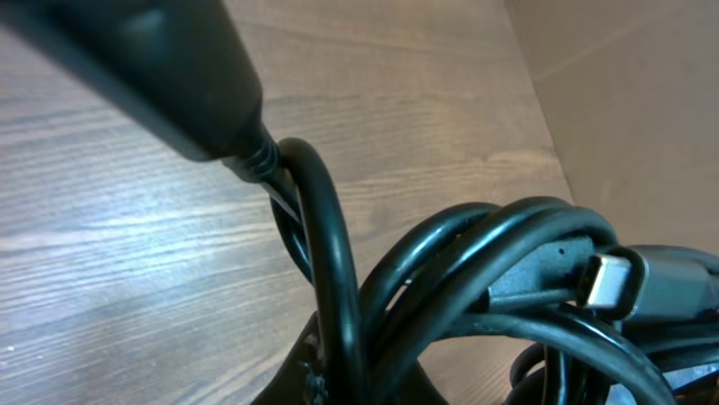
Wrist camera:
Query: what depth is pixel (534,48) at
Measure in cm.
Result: Looks like 80.1 cm.
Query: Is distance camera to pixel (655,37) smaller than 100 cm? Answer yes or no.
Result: Yes
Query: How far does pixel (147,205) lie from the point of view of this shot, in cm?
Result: The camera is 34.5 cm from pixel (147,205).
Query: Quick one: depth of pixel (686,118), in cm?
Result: Estimated at 61.4 cm.
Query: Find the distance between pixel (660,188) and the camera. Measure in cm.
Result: Roughly 65.9 cm.
